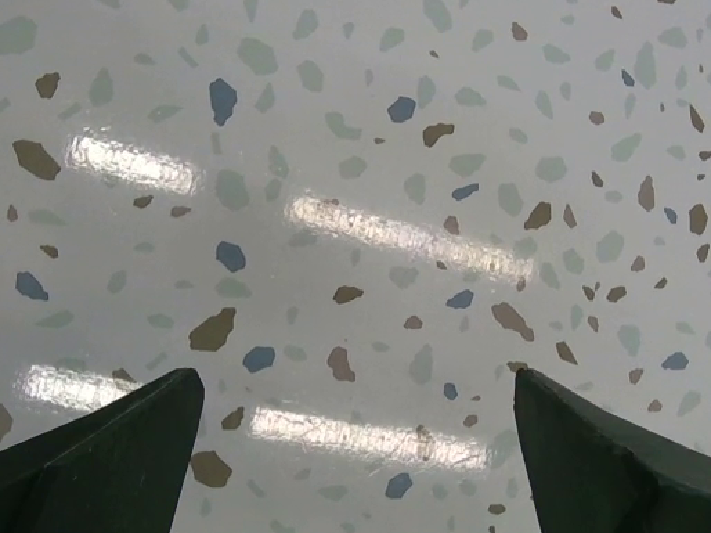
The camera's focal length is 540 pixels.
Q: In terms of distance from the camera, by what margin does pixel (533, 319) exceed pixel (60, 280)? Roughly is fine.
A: It's 49 mm deeper.
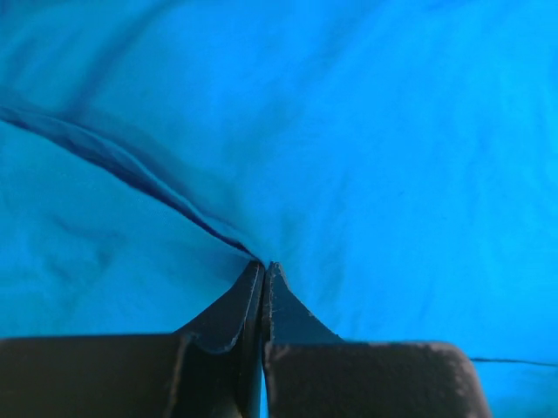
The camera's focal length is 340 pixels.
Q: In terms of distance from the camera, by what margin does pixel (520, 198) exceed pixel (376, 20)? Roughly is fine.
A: It's 58 mm deeper.
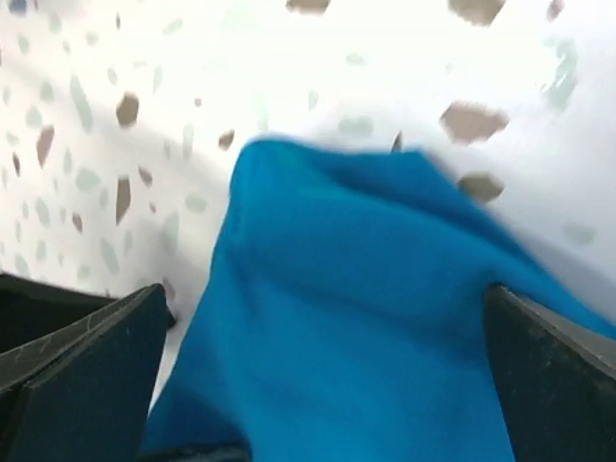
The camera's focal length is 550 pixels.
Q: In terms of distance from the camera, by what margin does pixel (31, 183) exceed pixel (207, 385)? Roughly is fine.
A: It's 124 mm deeper.
